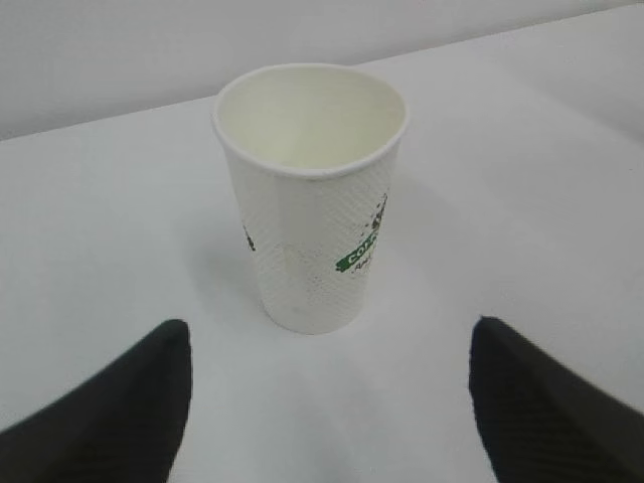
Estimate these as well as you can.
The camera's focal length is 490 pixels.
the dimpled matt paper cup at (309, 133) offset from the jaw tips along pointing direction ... 156 mm
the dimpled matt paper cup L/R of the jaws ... left
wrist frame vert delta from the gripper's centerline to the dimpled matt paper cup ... 29 mm up
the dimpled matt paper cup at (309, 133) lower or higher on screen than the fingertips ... higher
